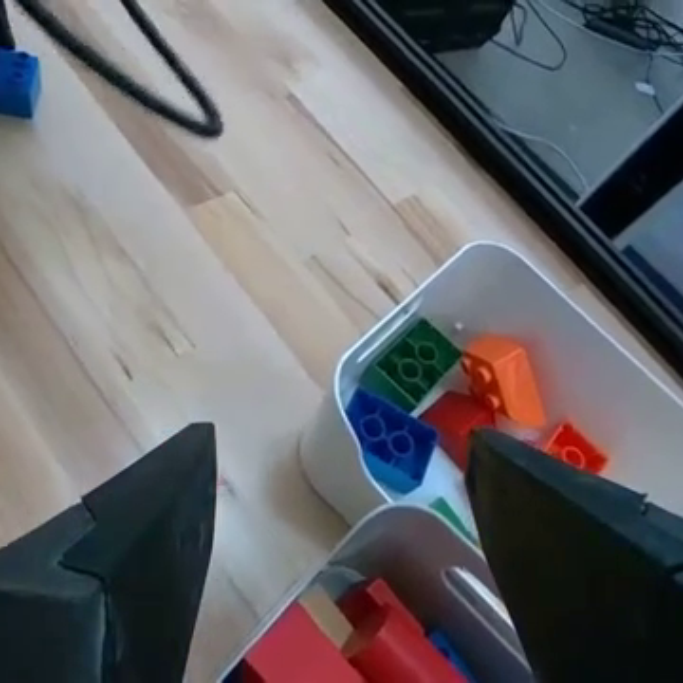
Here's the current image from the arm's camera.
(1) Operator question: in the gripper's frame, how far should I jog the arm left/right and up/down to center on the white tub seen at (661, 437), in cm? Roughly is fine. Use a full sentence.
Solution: The gripper should go 17 cm to the right and 10 cm down.
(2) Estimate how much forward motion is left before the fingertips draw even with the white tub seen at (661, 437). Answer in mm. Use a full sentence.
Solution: The axial distance from the jaws to the white tub seen at (661, 437) is 176 mm.
